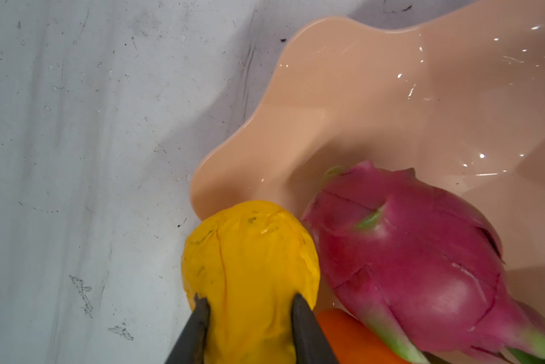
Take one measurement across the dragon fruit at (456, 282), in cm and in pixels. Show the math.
Actual size ≈ 7.2 cm
Edge pixels: (395, 351), (498, 236)
Size in the image = √((498 − 395)² + (351 − 236)²) = 154 px
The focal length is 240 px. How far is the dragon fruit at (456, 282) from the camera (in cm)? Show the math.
Distance from the camera = focal length × actual size / size in the image = 240 × 7.2 / 154 = 11.2 cm
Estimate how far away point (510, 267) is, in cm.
16.3
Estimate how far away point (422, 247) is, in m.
0.11
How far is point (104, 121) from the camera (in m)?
0.21
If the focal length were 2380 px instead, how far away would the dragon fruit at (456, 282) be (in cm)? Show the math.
Distance from the camera = focal length × actual size / size in the image = 2380 × 7.2 / 154 = 111.3 cm
